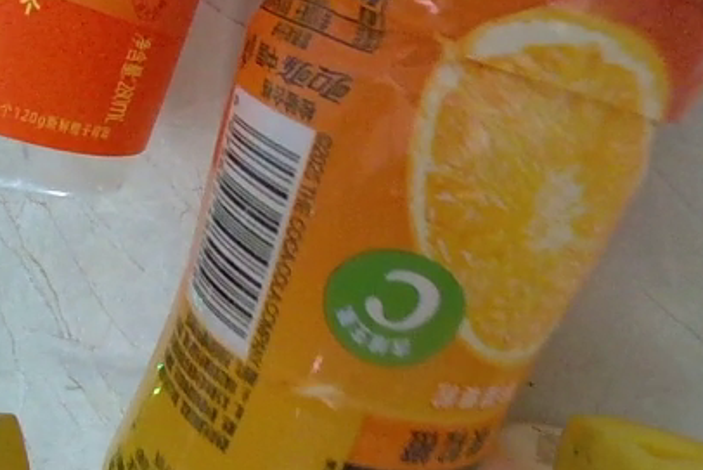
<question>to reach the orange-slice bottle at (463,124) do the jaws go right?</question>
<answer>yes</answer>
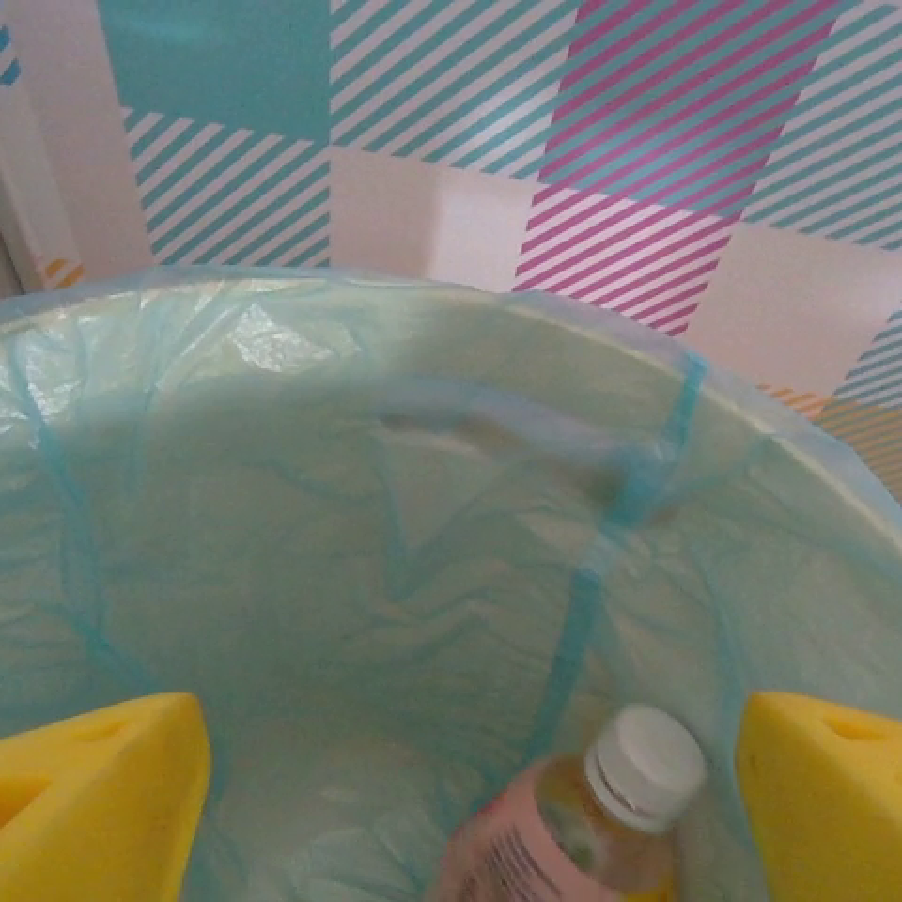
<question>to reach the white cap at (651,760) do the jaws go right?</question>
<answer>yes</answer>
